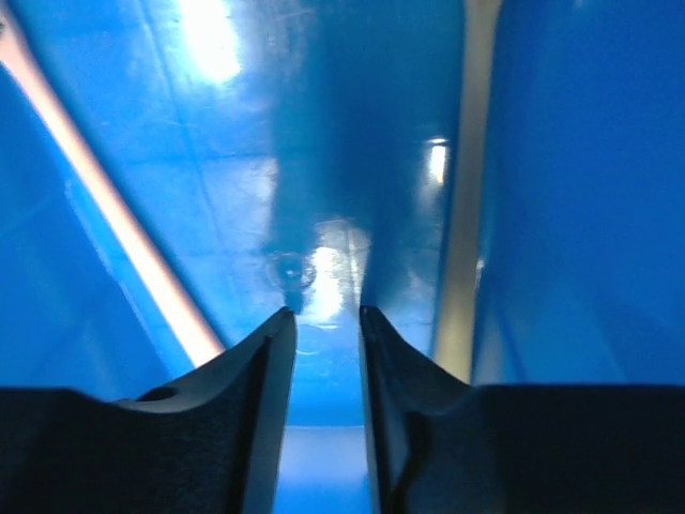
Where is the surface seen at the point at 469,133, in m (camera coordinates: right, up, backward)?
(0.032, 0.034, -0.110)

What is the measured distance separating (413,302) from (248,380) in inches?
3.10

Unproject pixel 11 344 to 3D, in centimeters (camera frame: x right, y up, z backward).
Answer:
(-9.2, -2.2, -11.4)

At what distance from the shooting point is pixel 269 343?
0.104 metres

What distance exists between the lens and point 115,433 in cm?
3.8

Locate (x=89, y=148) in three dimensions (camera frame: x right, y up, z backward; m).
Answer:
(-0.074, 0.033, -0.120)

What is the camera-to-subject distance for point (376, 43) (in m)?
0.099

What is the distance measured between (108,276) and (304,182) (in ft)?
0.268

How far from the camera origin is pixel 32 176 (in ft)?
0.395

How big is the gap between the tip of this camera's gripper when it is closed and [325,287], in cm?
1.1

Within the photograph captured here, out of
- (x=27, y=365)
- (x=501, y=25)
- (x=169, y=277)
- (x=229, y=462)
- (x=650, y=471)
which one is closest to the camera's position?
(x=650, y=471)

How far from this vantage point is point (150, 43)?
10.2 centimetres

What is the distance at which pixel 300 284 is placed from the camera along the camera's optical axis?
0.474ft

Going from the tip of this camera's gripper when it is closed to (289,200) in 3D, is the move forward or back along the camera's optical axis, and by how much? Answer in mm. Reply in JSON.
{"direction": "back", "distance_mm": 24}

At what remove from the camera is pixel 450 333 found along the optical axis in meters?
0.154

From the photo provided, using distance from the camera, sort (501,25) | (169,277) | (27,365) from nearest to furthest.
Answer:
(501,25), (27,365), (169,277)

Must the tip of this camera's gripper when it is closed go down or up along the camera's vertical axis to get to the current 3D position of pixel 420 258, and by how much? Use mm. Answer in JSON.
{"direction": "up", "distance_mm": 20}

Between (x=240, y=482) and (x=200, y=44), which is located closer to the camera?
(x=240, y=482)

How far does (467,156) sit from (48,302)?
0.130 meters

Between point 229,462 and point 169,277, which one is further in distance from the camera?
point 169,277

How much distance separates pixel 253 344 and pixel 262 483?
0.103ft

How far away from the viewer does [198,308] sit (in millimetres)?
154

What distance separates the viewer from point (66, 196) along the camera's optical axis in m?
0.131

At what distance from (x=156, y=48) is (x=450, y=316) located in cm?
12.1

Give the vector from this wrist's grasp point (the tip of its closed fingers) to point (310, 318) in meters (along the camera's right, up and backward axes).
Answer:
(-0.006, -0.002, -0.005)

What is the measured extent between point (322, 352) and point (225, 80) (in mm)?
102
